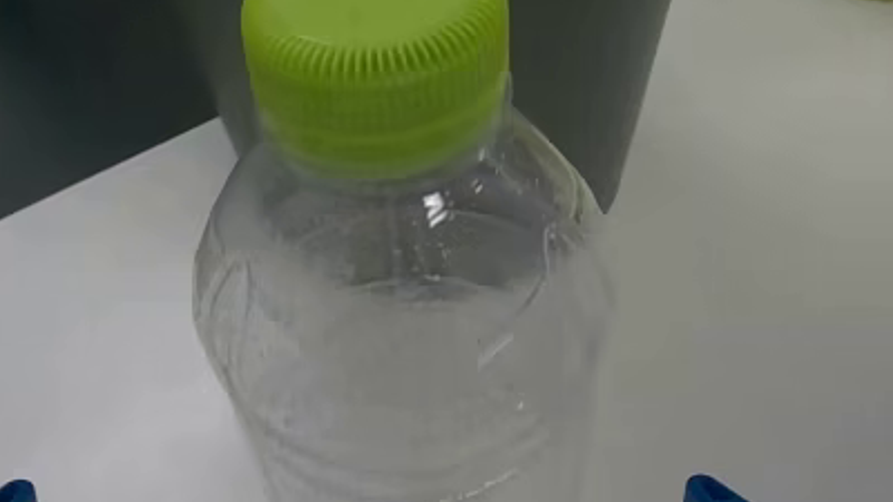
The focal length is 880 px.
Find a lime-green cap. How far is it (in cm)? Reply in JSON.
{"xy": [360, 50], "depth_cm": 9.4}
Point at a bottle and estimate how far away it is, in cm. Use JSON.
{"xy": [409, 322], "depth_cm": 11.5}
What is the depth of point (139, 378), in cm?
32.2
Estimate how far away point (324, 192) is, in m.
0.11
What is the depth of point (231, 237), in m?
0.12
